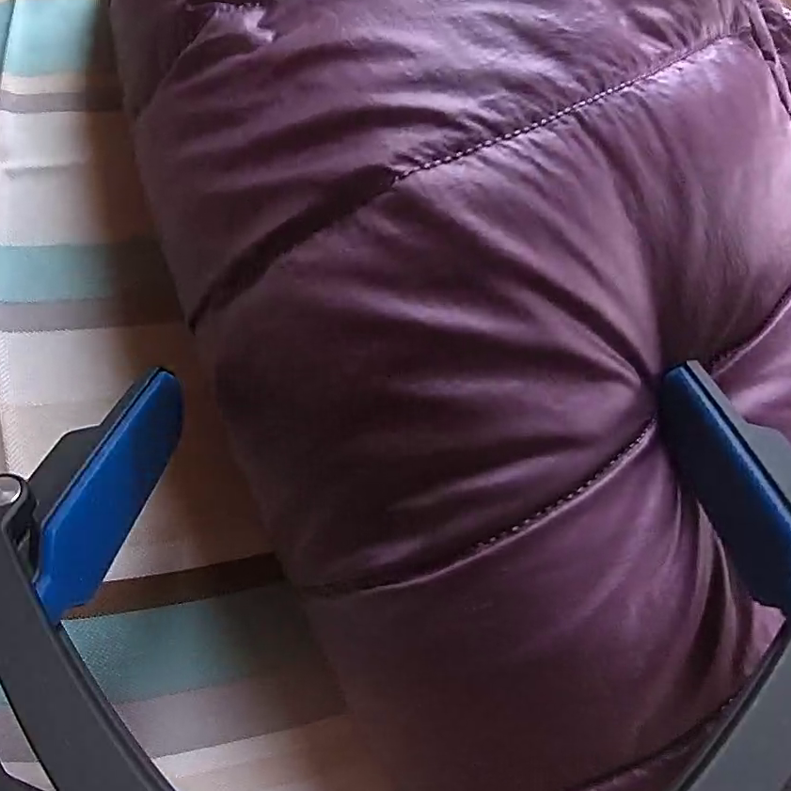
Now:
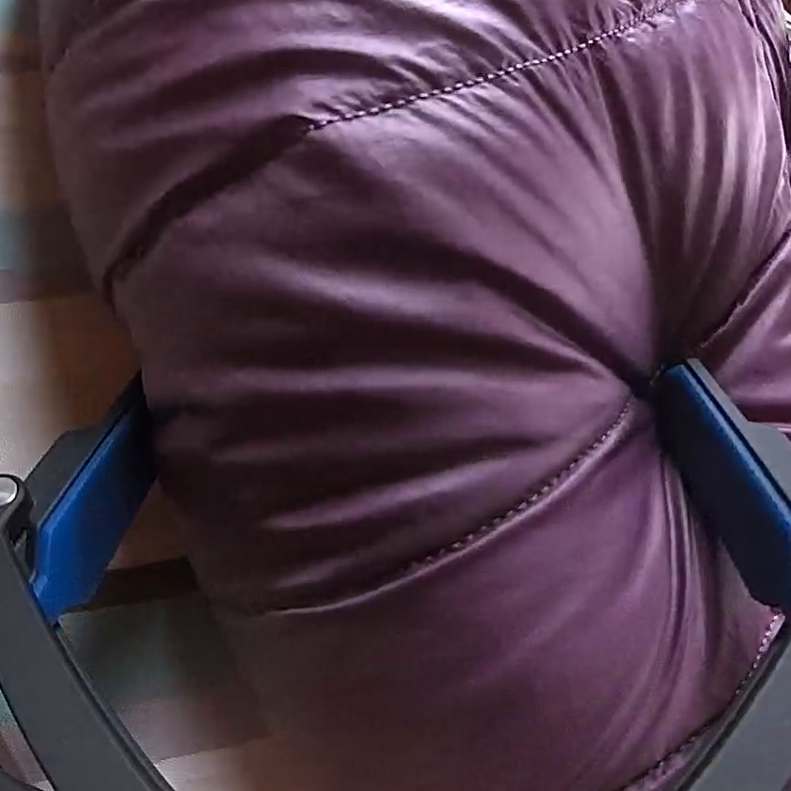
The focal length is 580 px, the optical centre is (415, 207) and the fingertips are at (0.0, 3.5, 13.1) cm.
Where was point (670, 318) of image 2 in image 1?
[699, 331]
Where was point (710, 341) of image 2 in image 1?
[737, 352]
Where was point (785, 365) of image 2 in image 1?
out of view
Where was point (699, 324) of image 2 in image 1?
[726, 335]
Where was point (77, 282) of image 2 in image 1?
[168, 310]
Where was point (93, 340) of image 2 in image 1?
[177, 361]
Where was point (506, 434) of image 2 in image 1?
[556, 433]
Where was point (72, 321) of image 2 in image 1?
[158, 345]
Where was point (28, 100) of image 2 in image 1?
[109, 138]
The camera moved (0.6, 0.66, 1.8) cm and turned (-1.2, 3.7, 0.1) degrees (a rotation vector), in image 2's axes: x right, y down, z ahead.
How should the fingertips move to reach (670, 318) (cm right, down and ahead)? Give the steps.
Same point in image 1: (699, 331)
Lens distortion: too large to triangulate
Depth ≈ 11.1 cm
Right of the camera ≈ 5.3 cm
Down from the camera ≈ 2.3 cm
From the fingertips = (right, down, depth) - fingertips = (5.3, 2.3, 11.1) - (0.0, 3.5, 13.1) = (5.3, -1.2, -2.0) cm
Between the fingers? no
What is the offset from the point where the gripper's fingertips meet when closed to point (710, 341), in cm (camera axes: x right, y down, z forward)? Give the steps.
Same point in image 1: (737, 352)
Lens distortion: too large to triangulate
Depth ≈ 11.3 cm
Right of the camera ≈ 6.5 cm
Down from the camera ≈ 3.0 cm
From the fingertips = (right, down, depth) - fingertips = (6.5, 3.0, 11.3) - (0.0, 3.5, 13.1) = (6.5, -0.5, -1.8) cm
Between the fingers? no
